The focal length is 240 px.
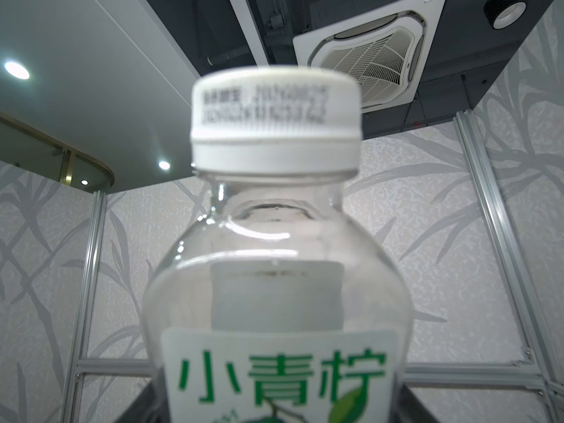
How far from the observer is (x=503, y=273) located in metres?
0.542

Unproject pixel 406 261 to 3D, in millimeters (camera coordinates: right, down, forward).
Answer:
(309, 117, 606)

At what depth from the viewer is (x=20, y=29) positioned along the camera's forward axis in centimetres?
142.2

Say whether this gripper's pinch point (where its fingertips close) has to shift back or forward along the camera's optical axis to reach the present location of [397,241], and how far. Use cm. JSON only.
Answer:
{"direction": "forward", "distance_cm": 52.8}

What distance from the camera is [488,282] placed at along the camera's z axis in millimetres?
552

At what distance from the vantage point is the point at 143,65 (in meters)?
1.714

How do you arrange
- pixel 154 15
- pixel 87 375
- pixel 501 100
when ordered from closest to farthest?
pixel 501 100, pixel 87 375, pixel 154 15

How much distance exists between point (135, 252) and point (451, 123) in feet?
3.410

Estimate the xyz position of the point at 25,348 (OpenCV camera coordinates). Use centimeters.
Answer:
(-72.0, 35.8, 63.3)

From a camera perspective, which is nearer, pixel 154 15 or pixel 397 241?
pixel 397 241

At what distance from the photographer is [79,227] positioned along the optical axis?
31.99 inches

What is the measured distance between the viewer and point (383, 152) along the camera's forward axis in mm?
684

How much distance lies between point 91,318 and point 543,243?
122.2 cm

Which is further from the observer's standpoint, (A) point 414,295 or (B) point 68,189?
(B) point 68,189

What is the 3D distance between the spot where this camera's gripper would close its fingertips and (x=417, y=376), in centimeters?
58.5

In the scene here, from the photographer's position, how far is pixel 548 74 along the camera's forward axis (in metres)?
0.424

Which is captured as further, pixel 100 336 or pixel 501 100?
pixel 100 336

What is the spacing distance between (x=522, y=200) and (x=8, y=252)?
126.3 cm

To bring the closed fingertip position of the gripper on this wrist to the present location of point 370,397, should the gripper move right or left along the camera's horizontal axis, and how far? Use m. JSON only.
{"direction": "right", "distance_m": 0.025}

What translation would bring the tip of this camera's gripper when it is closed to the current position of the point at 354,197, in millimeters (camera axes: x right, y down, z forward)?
(206, -88, 581)

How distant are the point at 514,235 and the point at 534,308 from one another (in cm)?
13.7

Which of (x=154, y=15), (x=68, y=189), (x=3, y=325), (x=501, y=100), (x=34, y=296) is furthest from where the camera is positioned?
(x=154, y=15)

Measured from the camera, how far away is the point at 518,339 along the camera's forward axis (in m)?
0.515

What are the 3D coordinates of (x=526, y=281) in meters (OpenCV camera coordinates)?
(0.502, 0.135, 0.509)

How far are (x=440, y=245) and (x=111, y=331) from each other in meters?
1.000

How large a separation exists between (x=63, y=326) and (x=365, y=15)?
6.925 feet

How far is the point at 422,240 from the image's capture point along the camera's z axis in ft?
1.993
